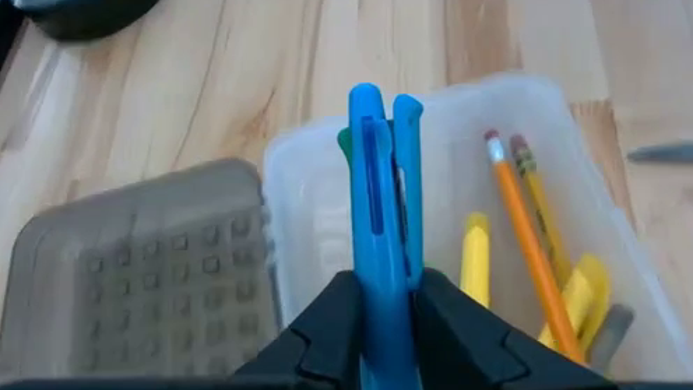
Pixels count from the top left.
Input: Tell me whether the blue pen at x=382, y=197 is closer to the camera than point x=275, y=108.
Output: yes
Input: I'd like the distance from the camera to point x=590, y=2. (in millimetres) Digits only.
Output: 250
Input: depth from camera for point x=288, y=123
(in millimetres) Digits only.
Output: 259
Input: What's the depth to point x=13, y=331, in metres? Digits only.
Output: 0.209
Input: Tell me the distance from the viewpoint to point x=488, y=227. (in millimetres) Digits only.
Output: 202
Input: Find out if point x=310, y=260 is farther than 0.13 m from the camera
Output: yes
